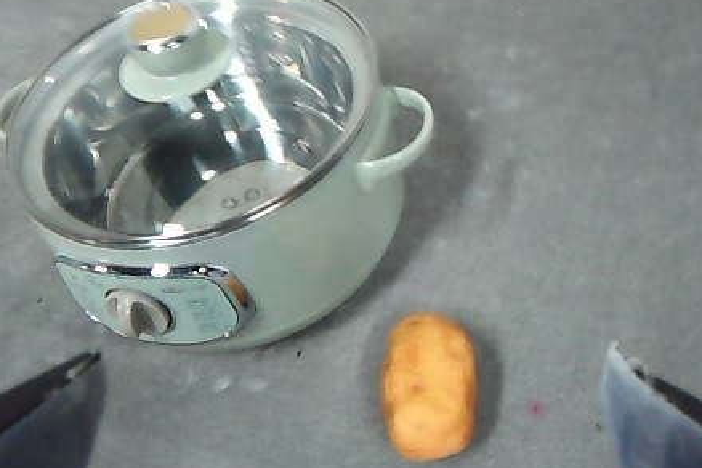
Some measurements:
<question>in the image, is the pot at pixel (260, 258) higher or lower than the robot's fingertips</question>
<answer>The pot at pixel (260, 258) is higher in the image.</answer>
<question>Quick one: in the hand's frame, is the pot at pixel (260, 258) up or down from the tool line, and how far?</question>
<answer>It's 89 mm down.</answer>
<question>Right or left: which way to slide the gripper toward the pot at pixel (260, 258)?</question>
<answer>I'd say left.</answer>
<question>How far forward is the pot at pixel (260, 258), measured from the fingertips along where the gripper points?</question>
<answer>257 mm.</answer>
